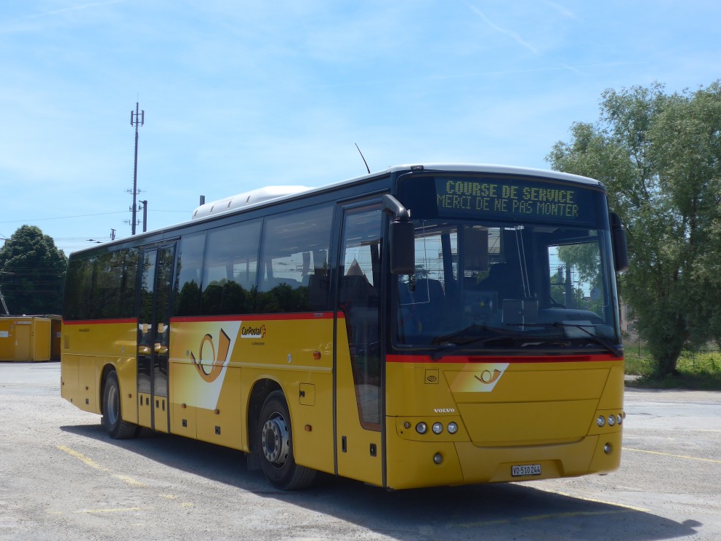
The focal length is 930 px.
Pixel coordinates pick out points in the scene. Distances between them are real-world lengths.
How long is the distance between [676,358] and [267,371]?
30513 millimetres

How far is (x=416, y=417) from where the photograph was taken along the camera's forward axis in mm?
7912

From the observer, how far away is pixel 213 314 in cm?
1168

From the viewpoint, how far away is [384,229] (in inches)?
331

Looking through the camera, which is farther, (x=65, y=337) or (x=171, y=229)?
(x=65, y=337)

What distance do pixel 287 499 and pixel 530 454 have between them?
8.78 ft

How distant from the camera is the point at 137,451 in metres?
13.7

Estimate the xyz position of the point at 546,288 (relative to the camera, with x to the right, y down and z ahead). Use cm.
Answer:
(171, 16, 854)

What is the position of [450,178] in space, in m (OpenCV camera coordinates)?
(0.82, -0.84, 8.45)

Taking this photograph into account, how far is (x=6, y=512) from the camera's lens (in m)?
8.61

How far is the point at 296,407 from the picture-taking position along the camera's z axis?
31.6 feet

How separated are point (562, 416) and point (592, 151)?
31771 mm

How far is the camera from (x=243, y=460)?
41.7 ft

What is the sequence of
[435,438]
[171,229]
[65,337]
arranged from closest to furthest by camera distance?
[435,438]
[171,229]
[65,337]

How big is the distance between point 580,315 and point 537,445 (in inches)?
50.2

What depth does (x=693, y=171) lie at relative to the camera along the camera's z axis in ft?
117

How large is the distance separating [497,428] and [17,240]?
76.4m

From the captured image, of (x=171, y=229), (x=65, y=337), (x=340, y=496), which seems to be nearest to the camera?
(x=340, y=496)

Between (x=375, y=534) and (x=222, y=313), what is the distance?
4384 millimetres

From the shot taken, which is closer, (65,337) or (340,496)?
(340,496)

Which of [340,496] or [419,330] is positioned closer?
[419,330]

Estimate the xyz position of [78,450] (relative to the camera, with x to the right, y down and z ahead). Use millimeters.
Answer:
(-4134, 2633, 13501)

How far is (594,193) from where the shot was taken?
926cm
